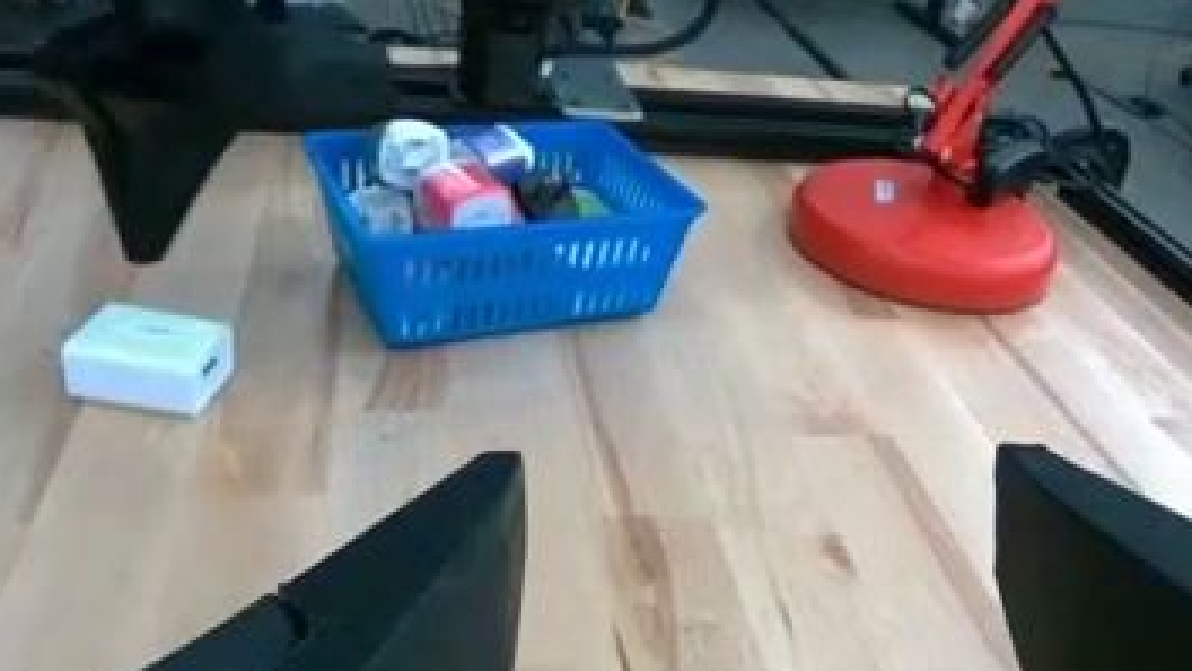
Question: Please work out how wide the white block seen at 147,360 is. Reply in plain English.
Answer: About 3.7 centimeters.

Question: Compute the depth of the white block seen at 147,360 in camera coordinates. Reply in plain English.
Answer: 38.7 centimeters, roughly.

